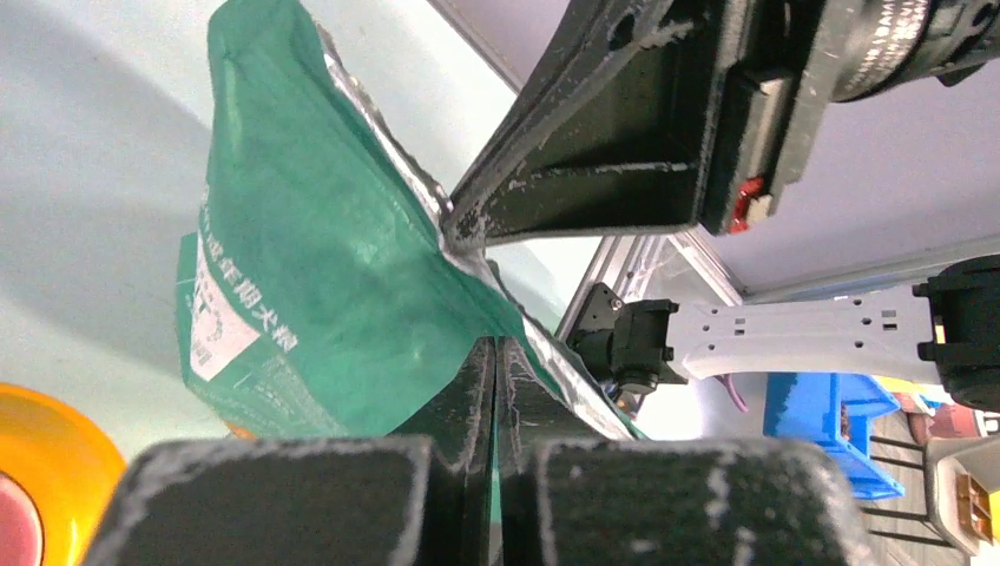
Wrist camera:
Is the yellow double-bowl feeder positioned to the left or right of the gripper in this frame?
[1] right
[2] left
2
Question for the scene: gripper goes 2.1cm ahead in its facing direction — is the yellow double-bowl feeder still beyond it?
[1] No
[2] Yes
2
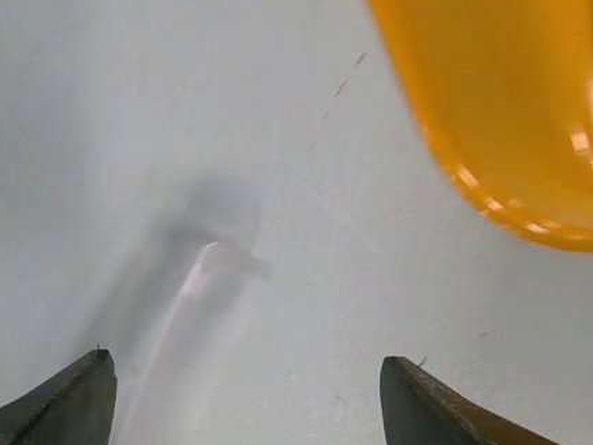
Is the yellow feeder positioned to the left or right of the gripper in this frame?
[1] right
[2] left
1
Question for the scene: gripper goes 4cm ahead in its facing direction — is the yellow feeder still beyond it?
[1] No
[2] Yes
2
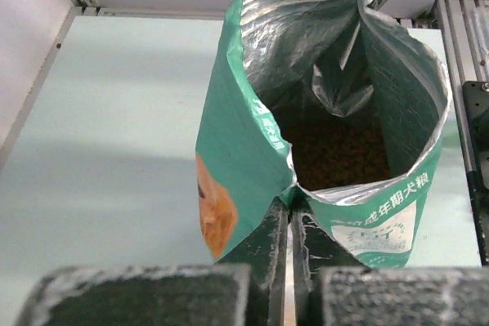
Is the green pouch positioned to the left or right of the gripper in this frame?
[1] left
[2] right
2
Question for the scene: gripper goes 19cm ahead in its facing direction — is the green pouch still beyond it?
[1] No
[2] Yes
1
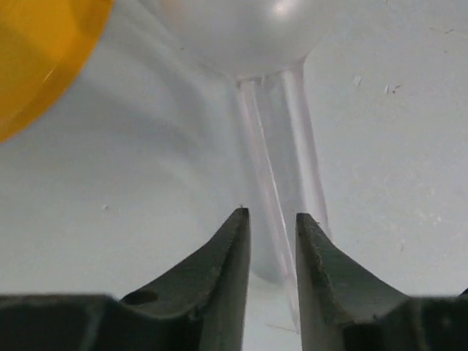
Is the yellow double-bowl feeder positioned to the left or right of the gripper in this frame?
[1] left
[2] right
1
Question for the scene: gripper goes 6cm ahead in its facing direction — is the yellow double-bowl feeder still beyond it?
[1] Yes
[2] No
2
